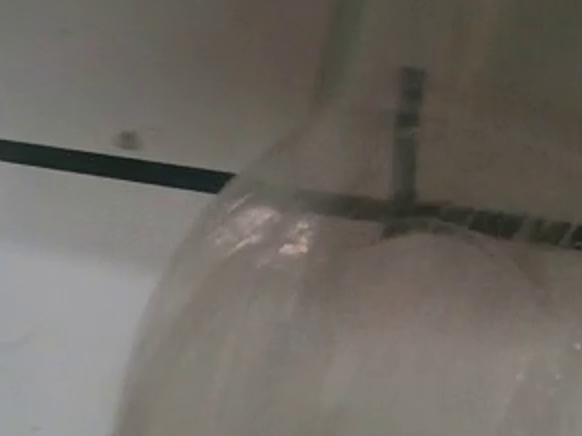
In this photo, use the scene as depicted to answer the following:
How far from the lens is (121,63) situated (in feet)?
0.425

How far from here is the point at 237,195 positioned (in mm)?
129

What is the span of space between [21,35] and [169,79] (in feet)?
0.085

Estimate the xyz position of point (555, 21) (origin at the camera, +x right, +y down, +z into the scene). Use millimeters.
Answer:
(35, -26, 103)

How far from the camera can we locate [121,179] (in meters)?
0.137

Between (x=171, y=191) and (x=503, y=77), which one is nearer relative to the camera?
(x=503, y=77)

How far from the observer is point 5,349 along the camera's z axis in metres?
0.161

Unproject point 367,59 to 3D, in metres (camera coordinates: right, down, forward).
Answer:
(0.011, -0.022, 0.114)

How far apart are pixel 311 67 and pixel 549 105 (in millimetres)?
35

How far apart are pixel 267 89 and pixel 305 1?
14 mm

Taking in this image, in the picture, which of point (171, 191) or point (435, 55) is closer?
point (435, 55)

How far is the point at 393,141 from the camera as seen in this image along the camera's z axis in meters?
0.114

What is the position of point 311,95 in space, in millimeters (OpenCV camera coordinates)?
(3, -18, 119)

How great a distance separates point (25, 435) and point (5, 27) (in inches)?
3.26

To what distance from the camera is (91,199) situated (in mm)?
141

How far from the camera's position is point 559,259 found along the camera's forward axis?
10.8 cm

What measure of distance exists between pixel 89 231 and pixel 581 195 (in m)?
0.084

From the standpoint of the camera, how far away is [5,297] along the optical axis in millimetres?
156

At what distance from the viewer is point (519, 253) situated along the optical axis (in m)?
0.109
